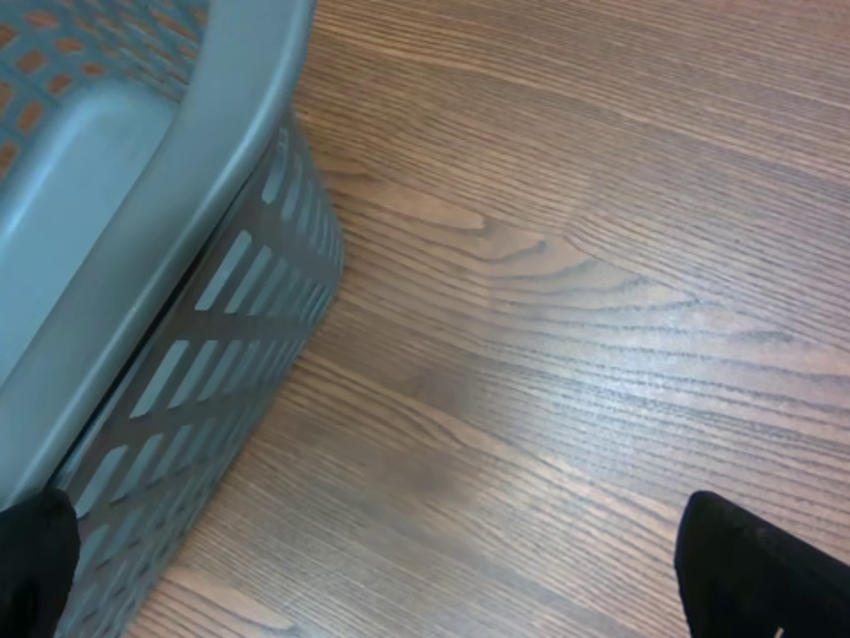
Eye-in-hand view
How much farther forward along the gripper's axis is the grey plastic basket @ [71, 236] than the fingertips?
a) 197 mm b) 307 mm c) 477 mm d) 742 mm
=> b
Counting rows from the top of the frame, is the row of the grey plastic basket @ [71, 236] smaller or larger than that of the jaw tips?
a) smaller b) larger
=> a
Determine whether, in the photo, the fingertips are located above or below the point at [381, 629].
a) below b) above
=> b
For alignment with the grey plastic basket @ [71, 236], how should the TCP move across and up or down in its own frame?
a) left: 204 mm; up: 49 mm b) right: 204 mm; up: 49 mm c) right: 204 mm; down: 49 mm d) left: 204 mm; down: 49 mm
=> d
